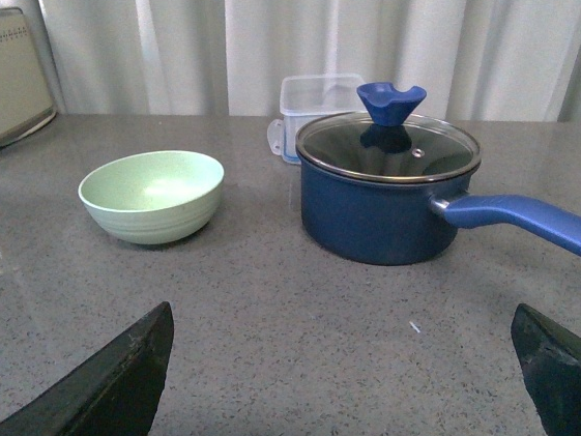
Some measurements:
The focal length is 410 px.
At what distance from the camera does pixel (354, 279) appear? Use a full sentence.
Seen from the camera, pixel (354, 279) lies at a depth of 34.9 cm.
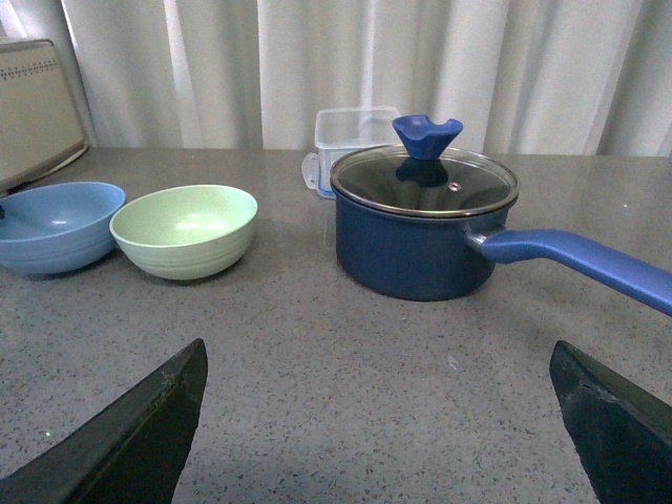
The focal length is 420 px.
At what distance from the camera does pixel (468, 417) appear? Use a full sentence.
Seen from the camera, pixel (468, 417) lies at a depth of 26.3 cm.
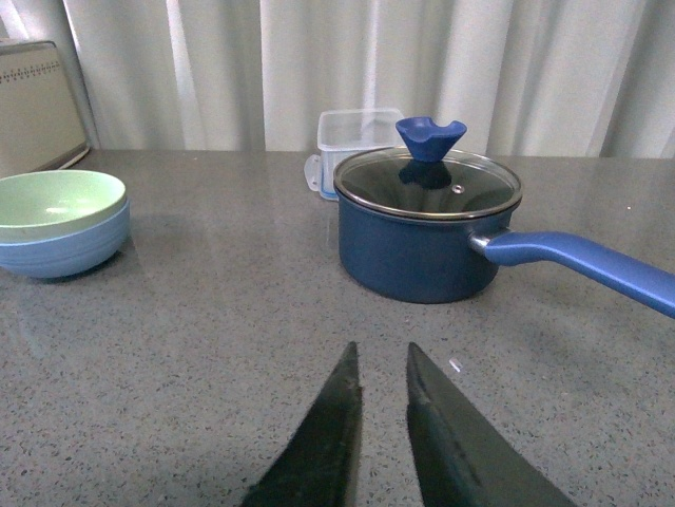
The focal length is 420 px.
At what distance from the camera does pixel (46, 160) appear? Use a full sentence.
Seen from the camera, pixel (46, 160) lies at a depth of 63.1 cm.
